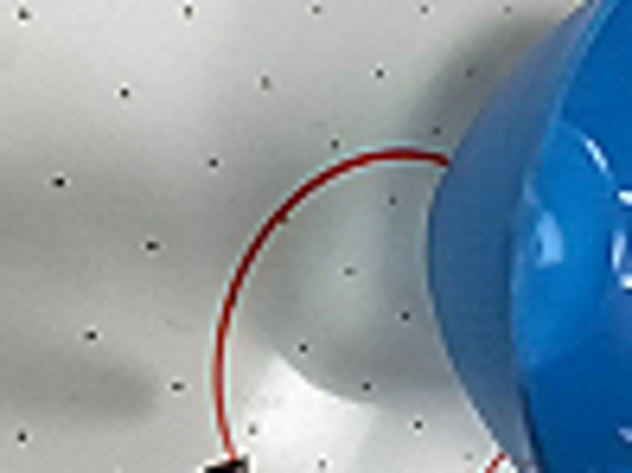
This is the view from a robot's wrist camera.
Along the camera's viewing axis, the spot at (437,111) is 18 cm out.
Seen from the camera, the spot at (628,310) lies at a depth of 20 cm.
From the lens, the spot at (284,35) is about 15 cm away.
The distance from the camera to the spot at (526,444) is 12 cm.
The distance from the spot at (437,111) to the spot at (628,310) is 10 cm.
